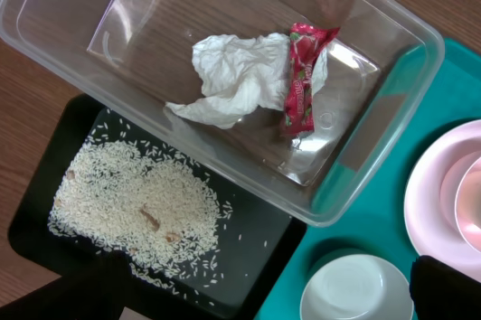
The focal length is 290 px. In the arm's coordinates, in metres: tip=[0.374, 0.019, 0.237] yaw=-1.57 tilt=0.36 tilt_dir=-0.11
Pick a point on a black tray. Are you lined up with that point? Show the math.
Black tray: pixel (259, 221)
Going straight down, the gripper lands at: (263, 184)
Offset right in the image ≈ -0.002 m
Offset up in the image ≈ -0.060 m
Image right, in the arm's axes = (cos(yaw), sin(yaw)) = (cos(-1.57), sin(-1.57)) = (0.001, -1.000)
Image up, in the arm's axes = (-sin(yaw), cos(yaw)) = (1.000, 0.001)
Move = offset right × image right + offset up × image up = -0.002 × (0.001, -1.000) + (-0.060) × (1.000, 0.001) = (-0.060, 0.002) m
Goal = tip + move = (0.374, 0.019) + (-0.060, 0.002) = (0.314, 0.021) m
Distance to move = √((-0.060)² + 0.002²) = 0.060 m
Lined up (within 0.02 m)? 0.060 ≥ 0.02, so no
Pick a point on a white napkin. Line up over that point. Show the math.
White napkin: pixel (241, 66)
Going straight down, the gripper lands at: (263, 184)
Offset right in the image ≈ -0.022 m
Offset up in the image ≈ 0.108 m
Image right, in the arm's axes = (cos(yaw), sin(yaw)) = (cos(-1.57), sin(-1.57)) = (0.001, -1.000)
Image up, in the arm's axes = (-sin(yaw), cos(yaw)) = (1.000, 0.001)
Move = offset right × image right + offset up × image up = -0.022 × (0.001, -1.000) + 0.108 × (1.000, 0.001) = (0.108, 0.022) m
Goal = tip + move = (0.374, 0.019) + (0.108, 0.022) = (0.482, 0.041) m
Distance to move = √(0.108² + 0.022²) = 0.110 m
Lined up before moving (within 0.02 m)? 0.110 ≥ 0.02, so no
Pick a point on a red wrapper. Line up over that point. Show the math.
Red wrapper: pixel (310, 37)
Going straight down, the gripper lands at: (263, 184)
Offset right in the image ≈ 0.046 m
Offset up in the image ≈ 0.140 m
Image right, in the arm's axes = (cos(yaw), sin(yaw)) = (cos(-1.57), sin(-1.57)) = (0.001, -1.000)
Image up, in the arm's axes = (-sin(yaw), cos(yaw)) = (1.000, 0.001)
Move = offset right × image right + offset up × image up = 0.046 × (0.001, -1.000) + 0.140 × (1.000, 0.001) = (0.140, -0.046) m
Goal = tip + move = (0.374, 0.019) + (0.140, -0.046) = (0.514, -0.027) m
Distance to move = √(0.140² + (-0.046)²) = 0.147 m
Lined up before moving (within 0.02 m)? 0.147 ≥ 0.02, so no
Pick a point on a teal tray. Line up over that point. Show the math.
Teal tray: pixel (475, 91)
Going straight down, the gripper lands at: (263, 184)
Offset right in the image ≈ 0.238 m
Offset up in the image ≈ 0.094 m
Image right, in the arm's axes = (cos(yaw), sin(yaw)) = (cos(-1.57), sin(-1.57)) = (0.001, -1.000)
Image up, in the arm's axes = (-sin(yaw), cos(yaw)) = (1.000, 0.001)
Move = offset right × image right + offset up × image up = 0.238 × (0.001, -1.000) + 0.094 × (1.000, 0.001) = (0.094, -0.238) m
Goal = tip + move = (0.374, 0.019) + (0.094, -0.238) = (0.468, -0.219) m
Distance to move = √(0.094² + (-0.238)²) = 0.256 m
Lined up before moving (within 0.02 m)? 0.256 ≥ 0.02, so no
